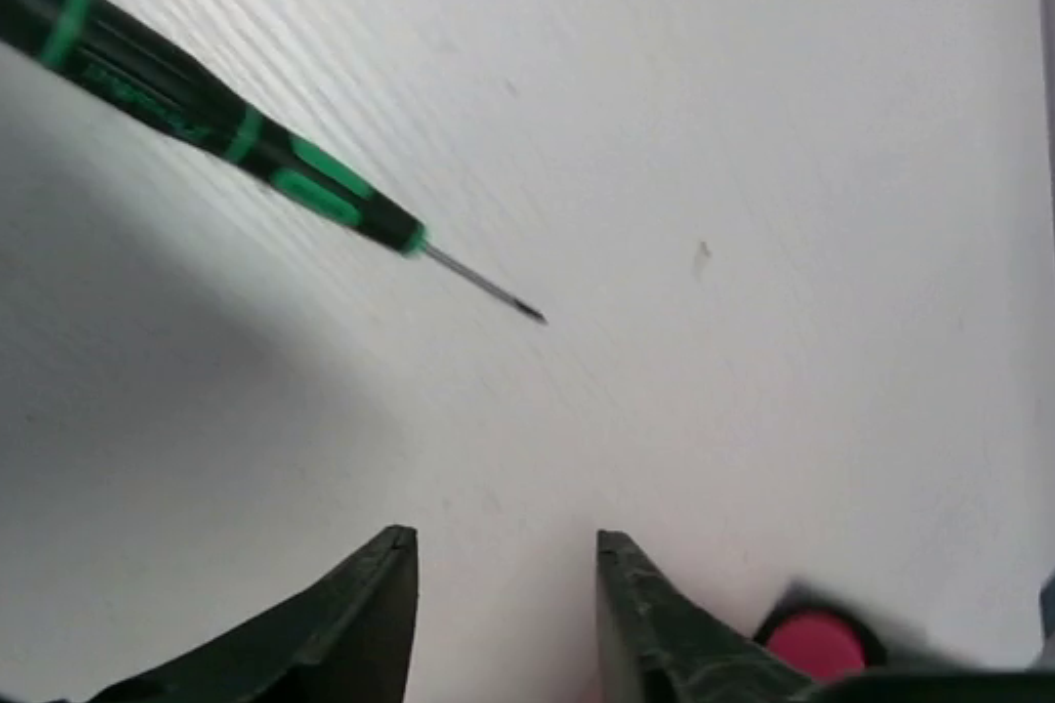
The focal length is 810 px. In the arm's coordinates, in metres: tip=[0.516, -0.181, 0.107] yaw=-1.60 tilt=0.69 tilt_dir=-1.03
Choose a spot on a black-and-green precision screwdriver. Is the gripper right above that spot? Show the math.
Black-and-green precision screwdriver: pixel (23, 1)
Spot straight below the gripper: (327, 379)
Offset right in the picture ≈ -0.047 m
Offset up in the picture ≈ 0.089 m
Picture right, in the arm's axes = (cos(yaw), sin(yaw)) = (cos(-1.60), sin(-1.60)) = (-0.029, -1.000)
Picture up, in the arm's axes = (-sin(yaw), cos(yaw)) = (1.000, -0.029)
Move = offset right * picture right + offset up * picture up = -0.047 * (-0.029, -1.000) + 0.089 * (1.000, -0.029) = (0.090, 0.044) m
Target = tip + move = (0.516, -0.181) + (0.090, 0.044) = (0.606, -0.137) m
Length of the move = sqrt(0.090^2 + 0.044^2) = 0.100 m
Lined up (within 0.02 m)? 0.100 >= 0.02, so no
